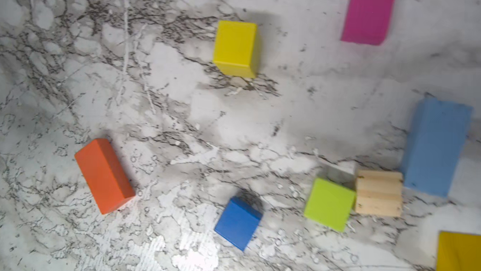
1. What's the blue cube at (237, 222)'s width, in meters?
Around 0.029 m, I'd say.
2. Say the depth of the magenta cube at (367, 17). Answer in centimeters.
Close to 17.1 cm.
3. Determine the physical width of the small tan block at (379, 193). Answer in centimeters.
roughly 3.1 cm
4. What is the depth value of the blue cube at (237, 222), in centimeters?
19.2 cm or so.
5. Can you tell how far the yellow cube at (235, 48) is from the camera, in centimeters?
The depth is 17.7 cm.
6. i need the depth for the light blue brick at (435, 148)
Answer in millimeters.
About 164 mm from the camera.
